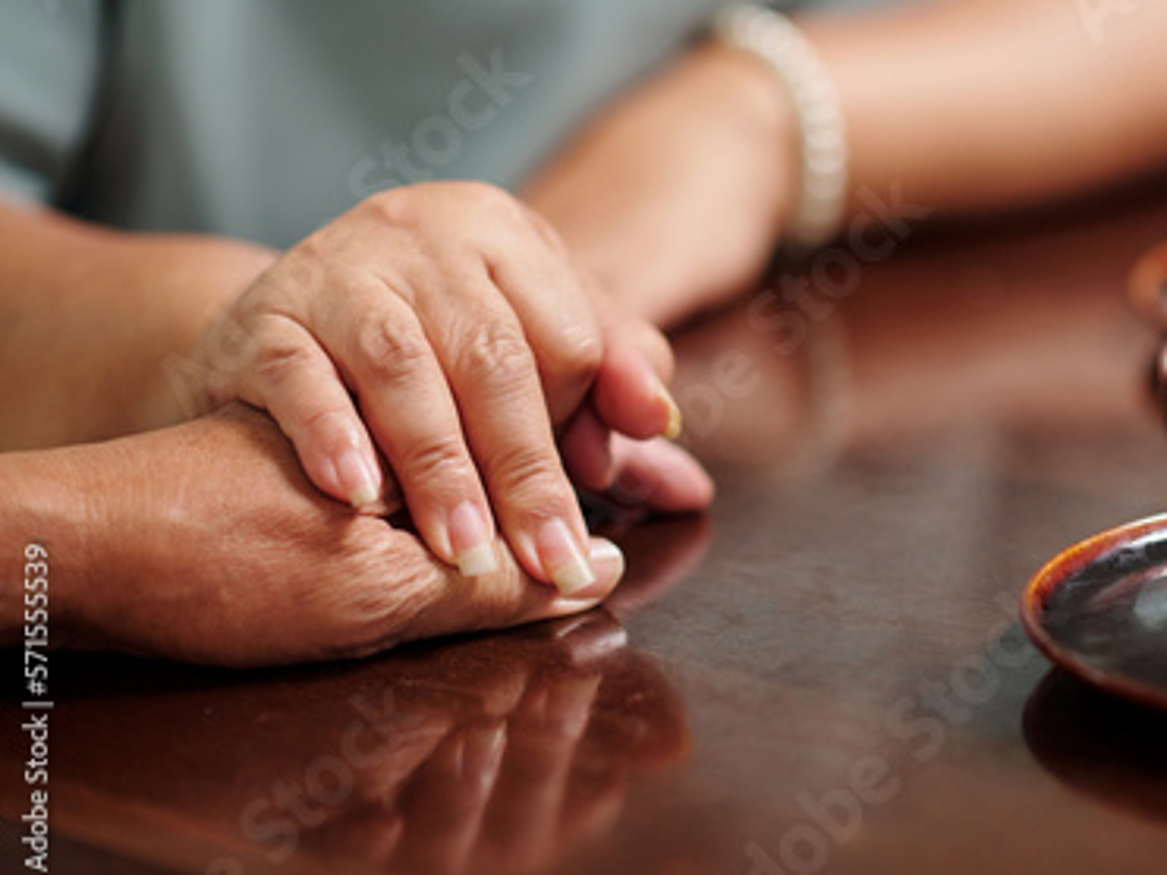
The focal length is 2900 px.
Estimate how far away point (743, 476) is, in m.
0.726
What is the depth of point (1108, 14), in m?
0.994
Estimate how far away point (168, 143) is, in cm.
87.3
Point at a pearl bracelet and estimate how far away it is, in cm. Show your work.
Pixel: (809, 118)
Opposite edges: (762, 7), (835, 234)
Span in the image = √((835 − 762)² + (234 − 7)²) = 238 px
Actual span ≈ 7.6 cm
Depth = focal length × actual span ÷ span in the image = 2900 × 7.6 ÷ 238 = 92.6 cm
